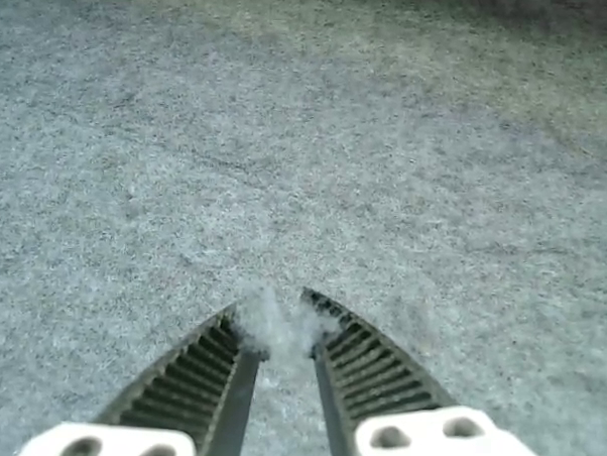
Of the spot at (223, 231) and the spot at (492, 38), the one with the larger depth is the spot at (492, 38).
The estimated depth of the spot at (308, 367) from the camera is 196 mm.
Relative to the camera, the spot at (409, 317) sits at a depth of 208 mm.
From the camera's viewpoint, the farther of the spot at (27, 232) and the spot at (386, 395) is the spot at (27, 232).
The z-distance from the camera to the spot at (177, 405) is 90 mm.
